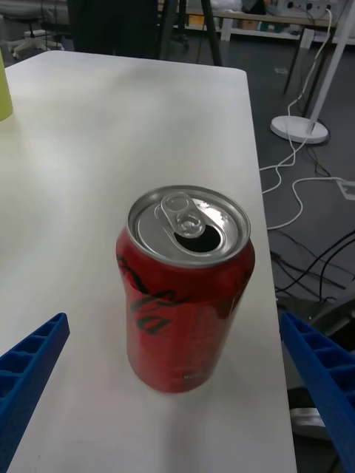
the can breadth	5.8 cm
